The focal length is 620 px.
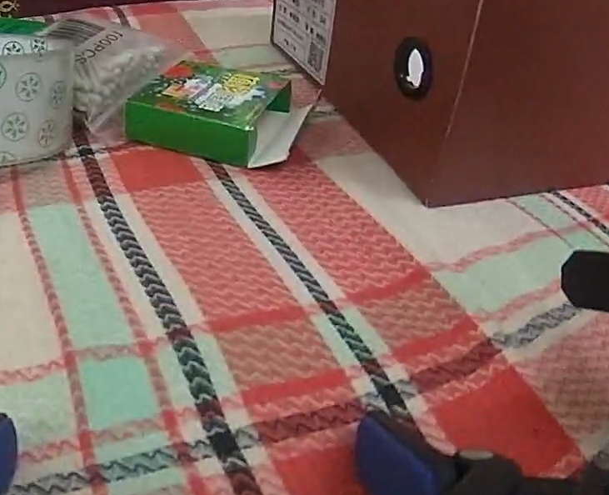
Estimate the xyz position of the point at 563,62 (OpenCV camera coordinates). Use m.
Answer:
(0.110, -0.075, 0.234)

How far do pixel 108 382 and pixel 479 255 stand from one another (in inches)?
5.68

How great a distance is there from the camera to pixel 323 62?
1.036 feet

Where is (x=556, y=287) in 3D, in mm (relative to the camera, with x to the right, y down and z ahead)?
(95, 14, 219)

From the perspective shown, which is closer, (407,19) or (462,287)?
(462,287)

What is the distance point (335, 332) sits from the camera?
0.615ft

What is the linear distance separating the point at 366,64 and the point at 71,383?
0.641 ft

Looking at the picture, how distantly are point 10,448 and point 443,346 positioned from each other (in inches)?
5.04

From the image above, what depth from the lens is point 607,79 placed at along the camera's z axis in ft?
0.821

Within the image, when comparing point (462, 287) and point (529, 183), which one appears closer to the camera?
point (462, 287)

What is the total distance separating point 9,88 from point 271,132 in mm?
114

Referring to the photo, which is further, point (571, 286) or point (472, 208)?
point (472, 208)

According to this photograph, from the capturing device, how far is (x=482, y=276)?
22.0 cm

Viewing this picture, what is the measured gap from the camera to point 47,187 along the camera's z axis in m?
0.231

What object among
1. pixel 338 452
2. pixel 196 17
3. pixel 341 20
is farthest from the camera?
pixel 196 17

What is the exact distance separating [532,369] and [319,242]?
0.288 feet

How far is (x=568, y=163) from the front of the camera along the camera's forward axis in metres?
0.280

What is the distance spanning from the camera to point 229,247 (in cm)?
21.5

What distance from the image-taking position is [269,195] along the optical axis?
0.246 m

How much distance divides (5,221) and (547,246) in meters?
0.213

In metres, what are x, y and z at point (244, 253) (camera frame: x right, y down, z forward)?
(-0.021, 0.002, 0.212)

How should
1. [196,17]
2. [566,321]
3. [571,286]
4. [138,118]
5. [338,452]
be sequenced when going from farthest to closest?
[196,17]
[138,118]
[566,321]
[571,286]
[338,452]

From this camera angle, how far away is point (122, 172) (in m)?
0.247
